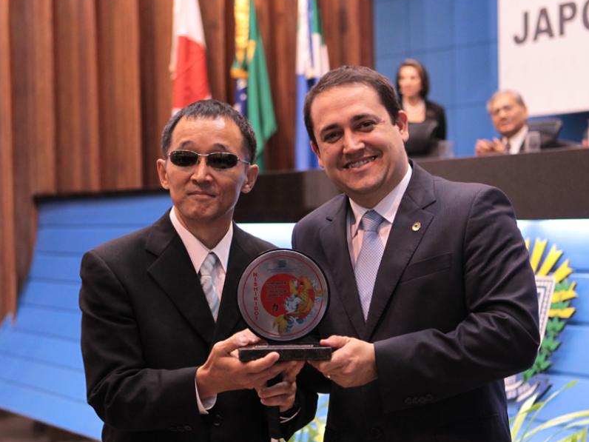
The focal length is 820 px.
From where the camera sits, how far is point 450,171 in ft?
10.8

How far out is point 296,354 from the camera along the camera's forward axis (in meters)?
1.34

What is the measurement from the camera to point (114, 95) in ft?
20.7

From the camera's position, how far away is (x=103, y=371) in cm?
151

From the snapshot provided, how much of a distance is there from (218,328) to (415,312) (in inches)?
14.6

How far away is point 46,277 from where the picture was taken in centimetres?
573

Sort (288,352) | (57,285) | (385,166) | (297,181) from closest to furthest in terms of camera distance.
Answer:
(288,352) < (385,166) < (297,181) < (57,285)

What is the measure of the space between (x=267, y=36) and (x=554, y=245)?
4.11 m

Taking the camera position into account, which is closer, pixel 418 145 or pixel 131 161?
pixel 418 145

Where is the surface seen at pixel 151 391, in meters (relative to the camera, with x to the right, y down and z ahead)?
(-0.25, 0.30, 1.46)

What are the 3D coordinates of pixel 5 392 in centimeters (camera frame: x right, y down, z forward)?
(-176, 104, 507)

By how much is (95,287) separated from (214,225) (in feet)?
0.86

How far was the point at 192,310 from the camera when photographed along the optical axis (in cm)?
157

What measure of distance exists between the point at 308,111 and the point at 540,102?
507 cm

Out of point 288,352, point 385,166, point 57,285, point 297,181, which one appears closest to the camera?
point 288,352

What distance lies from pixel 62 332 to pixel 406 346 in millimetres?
4094

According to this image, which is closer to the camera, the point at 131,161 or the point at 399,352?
the point at 399,352

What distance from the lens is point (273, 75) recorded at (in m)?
6.59

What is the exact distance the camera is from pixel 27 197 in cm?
607

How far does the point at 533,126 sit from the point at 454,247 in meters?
3.28

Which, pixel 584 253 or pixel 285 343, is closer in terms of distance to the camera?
pixel 285 343

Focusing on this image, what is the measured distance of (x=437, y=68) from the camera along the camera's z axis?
7.85 m

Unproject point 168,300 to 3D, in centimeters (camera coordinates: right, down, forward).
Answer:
(-24, 15, 158)
